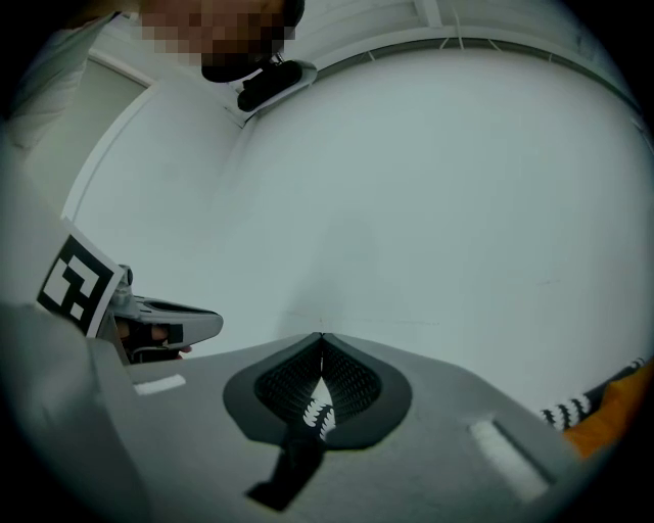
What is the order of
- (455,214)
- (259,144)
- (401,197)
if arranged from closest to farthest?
1. (455,214)
2. (401,197)
3. (259,144)

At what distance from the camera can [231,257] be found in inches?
29.63

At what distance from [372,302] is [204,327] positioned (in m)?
0.375

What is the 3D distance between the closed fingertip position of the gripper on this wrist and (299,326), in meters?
0.430

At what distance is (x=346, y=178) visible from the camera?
1.730 feet

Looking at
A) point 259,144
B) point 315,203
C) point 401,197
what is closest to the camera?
point 401,197

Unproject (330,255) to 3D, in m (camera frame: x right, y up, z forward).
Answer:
(0.015, 0.015, 0.493)

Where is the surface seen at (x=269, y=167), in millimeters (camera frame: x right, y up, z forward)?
(-331, 549, 793)

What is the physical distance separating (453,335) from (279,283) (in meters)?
0.568

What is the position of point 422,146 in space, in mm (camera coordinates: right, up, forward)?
(333, 394, 408)

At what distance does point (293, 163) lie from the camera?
697 mm

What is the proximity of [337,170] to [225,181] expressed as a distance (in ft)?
3.122

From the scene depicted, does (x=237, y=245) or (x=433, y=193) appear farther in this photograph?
(x=237, y=245)

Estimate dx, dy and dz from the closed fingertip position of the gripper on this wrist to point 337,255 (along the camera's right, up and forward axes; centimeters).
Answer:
(4.4, 6.8, 37.4)

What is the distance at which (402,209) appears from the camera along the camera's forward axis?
0.411 metres

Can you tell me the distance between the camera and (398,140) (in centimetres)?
45.6

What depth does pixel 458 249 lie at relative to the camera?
32.1 cm

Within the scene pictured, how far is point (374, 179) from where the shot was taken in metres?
0.473

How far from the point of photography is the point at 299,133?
75.2 centimetres

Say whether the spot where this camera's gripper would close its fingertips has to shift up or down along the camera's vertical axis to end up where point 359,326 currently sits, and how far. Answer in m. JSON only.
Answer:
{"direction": "down", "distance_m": 0.130}

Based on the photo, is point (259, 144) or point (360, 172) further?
point (259, 144)

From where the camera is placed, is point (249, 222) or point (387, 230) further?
point (249, 222)

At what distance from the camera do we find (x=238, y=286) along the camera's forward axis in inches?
26.59

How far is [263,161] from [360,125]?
2.048 feet

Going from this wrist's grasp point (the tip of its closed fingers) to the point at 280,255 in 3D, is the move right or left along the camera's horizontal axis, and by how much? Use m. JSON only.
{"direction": "left", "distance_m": 0.173}

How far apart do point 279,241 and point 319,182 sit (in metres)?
0.292

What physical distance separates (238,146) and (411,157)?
4.496ft
